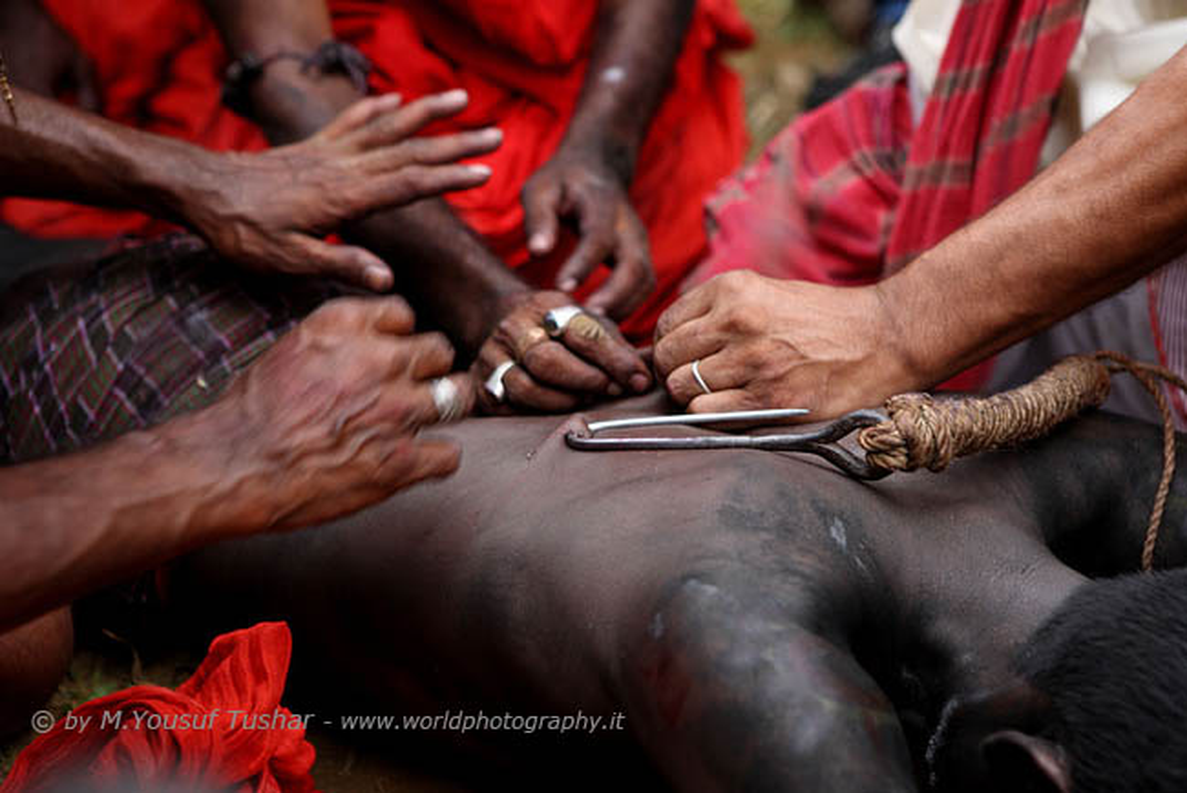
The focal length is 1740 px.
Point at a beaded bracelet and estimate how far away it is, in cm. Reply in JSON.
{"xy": [309, 63], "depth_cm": 101.4}
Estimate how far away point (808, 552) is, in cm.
62.1
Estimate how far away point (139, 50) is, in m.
1.10
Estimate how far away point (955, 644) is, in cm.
64.0
